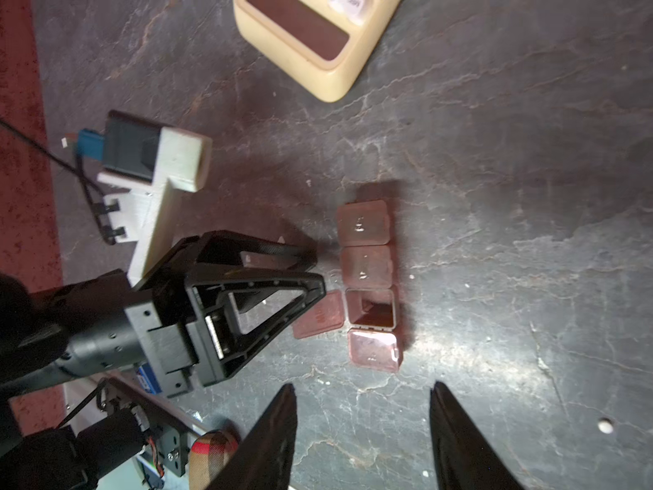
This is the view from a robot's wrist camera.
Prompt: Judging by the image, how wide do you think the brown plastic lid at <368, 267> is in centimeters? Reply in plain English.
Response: My estimate is 2.8 cm.

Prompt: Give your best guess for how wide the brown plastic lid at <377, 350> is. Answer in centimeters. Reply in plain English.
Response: roughly 2.6 cm

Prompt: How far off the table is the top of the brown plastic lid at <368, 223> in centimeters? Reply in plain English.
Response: It reaches 2.4 cm.

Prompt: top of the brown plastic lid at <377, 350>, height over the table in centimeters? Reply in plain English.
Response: Its top is 2.4 cm up.

